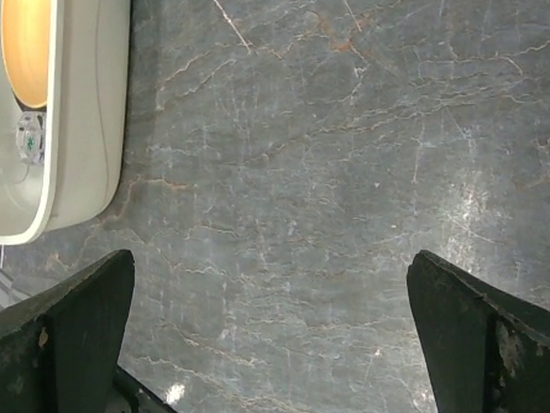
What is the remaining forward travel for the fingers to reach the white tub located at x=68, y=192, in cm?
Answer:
17.7
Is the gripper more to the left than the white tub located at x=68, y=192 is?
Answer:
nope
